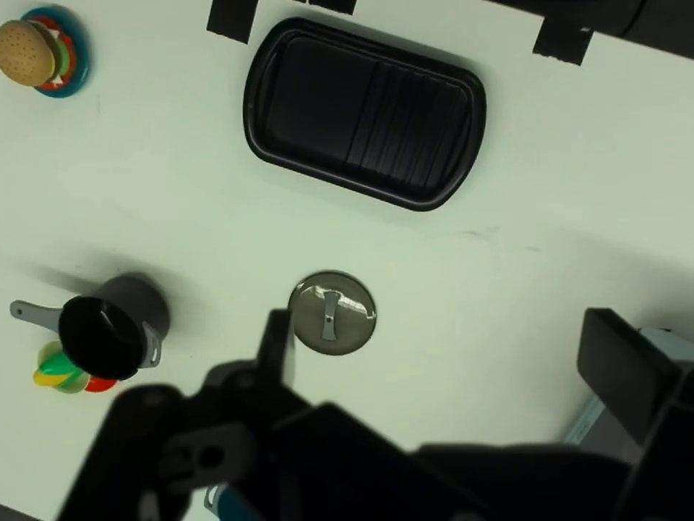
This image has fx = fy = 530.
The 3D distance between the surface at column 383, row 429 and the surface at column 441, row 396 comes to 0.09 m.
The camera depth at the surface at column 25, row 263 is 0.71 m.
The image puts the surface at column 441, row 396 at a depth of 0.68 m.
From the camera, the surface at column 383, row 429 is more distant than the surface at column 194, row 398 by 0.59 m.
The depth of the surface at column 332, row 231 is 0.63 m.
